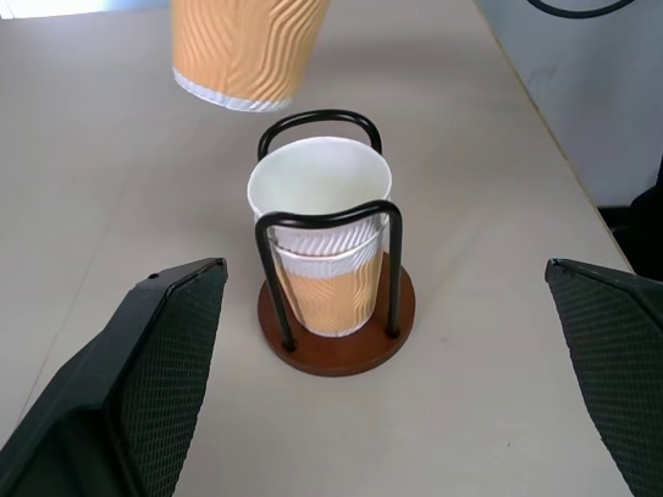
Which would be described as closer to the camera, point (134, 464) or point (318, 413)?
point (134, 464)

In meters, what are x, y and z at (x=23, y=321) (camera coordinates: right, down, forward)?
(-0.222, 0.053, 0.344)

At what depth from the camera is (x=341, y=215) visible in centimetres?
20.8

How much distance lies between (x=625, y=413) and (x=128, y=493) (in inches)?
3.01

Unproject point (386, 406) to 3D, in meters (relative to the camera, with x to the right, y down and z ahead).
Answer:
(0.031, 0.089, 0.272)

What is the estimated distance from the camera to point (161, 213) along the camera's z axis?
0.40 meters

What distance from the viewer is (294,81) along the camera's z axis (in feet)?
0.69

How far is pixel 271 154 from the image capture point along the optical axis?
253 mm

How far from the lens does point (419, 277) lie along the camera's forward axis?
1.082 feet

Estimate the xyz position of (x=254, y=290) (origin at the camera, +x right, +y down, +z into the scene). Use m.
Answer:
(-0.053, 0.029, 0.332)

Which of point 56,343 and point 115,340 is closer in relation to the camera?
point 115,340

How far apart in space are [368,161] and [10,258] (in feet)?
1.04

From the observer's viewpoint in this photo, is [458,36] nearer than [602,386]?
No

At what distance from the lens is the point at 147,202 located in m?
0.41

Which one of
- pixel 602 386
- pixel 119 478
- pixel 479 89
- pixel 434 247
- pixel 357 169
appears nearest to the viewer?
pixel 119 478

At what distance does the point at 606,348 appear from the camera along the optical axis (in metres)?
0.08

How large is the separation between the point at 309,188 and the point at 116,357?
0.678 ft

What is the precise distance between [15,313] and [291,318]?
214 millimetres

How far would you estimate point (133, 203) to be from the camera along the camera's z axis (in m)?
0.41

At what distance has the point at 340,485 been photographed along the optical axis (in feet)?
0.81

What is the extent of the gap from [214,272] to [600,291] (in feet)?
0.24

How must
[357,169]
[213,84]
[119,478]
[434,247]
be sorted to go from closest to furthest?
[119,478] → [213,84] → [357,169] → [434,247]

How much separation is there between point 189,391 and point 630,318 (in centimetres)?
7.4
